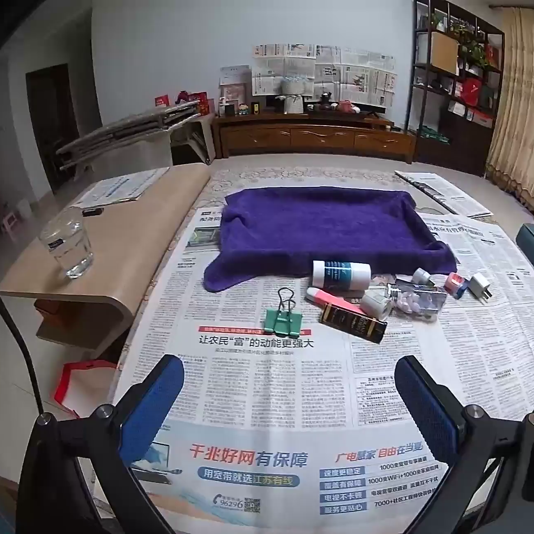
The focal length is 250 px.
Lowering the maximum range of a depth filter until one of the blue label seen at <337, 271> or the newspaper seen at <278, 434> is dropped, which goes first? -> the blue label
Counting pixel rows from the top of the image, which of the blue label seen at <337, 271> or the newspaper seen at <278, 434> has the lower row index? -> the blue label
